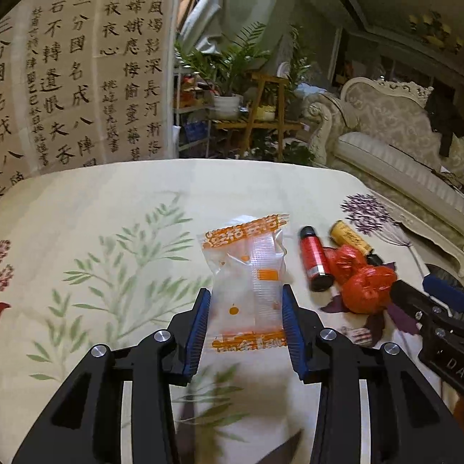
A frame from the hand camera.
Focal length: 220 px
<question>Hey, how wide's the red bottle at x=313, y=258? Answer in centimetres. Answer in JSON.</question>
<answer>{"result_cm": 2.2}</answer>
<question>distance camera the red bottle at x=313, y=258
Answer in centimetres. Answer in JSON.</question>
<answer>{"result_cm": 19.0}</answer>
